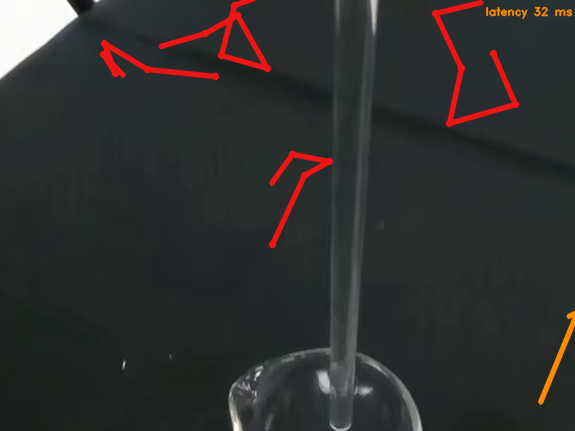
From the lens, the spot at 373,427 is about 33 cm away.
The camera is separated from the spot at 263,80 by 59 cm.
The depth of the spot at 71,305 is 46 cm.
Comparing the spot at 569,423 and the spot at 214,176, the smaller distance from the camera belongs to the spot at 569,423.
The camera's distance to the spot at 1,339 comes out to 44 cm.
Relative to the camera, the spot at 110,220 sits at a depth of 50 cm.
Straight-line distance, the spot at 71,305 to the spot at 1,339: 4 cm.
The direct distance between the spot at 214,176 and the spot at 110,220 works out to 7 cm.
